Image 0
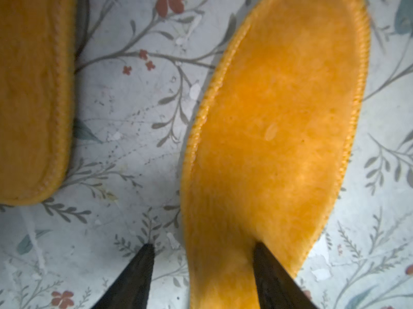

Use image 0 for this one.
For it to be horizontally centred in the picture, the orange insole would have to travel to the left.
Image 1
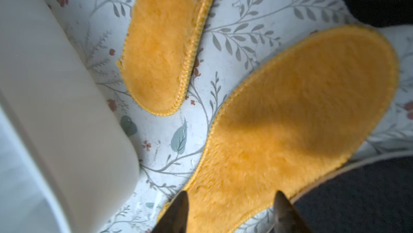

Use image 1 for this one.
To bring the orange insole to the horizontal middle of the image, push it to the left.
